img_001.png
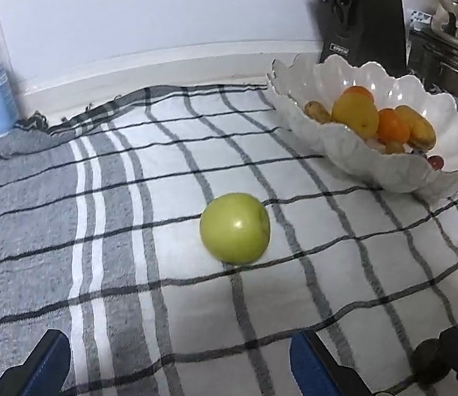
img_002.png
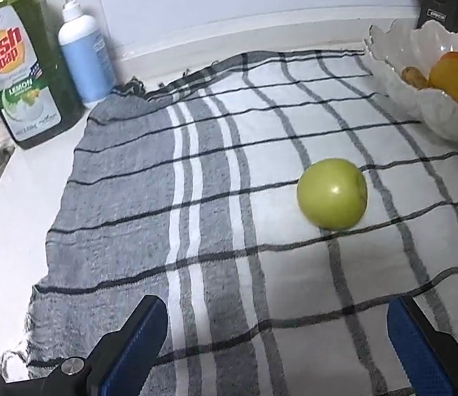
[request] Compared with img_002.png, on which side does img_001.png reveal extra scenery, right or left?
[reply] right
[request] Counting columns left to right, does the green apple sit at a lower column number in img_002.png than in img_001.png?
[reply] no
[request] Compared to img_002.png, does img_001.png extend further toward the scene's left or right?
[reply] right
